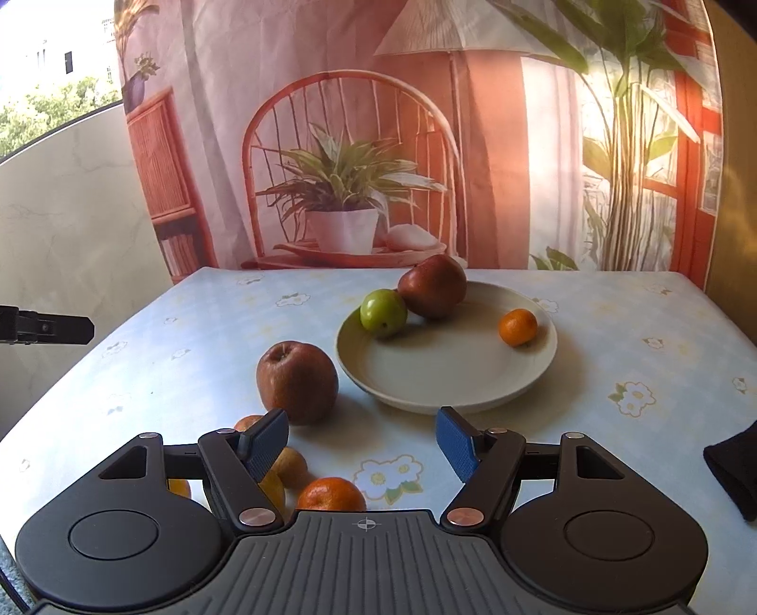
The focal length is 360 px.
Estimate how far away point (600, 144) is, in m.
0.403
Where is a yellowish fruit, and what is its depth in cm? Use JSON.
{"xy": [290, 466], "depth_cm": 20.8}
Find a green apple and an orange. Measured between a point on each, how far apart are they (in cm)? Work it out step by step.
Green apple: pixel (382, 308), depth ≈ 32.6 cm
Orange: pixel (519, 325), depth ≈ 28.5 cm
Gap across the image ≈ 11.8 cm
Depth gap = 32.6 - 28.5 = 4.1 cm
Total distance = sqrt(gap across the image^2 + depth gap^2) = sqrt(11.8^2 + 4.1^2) = 12.5 cm
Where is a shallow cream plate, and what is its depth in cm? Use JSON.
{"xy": [455, 362], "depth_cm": 30.0}
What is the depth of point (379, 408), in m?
0.272
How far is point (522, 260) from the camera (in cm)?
56.3
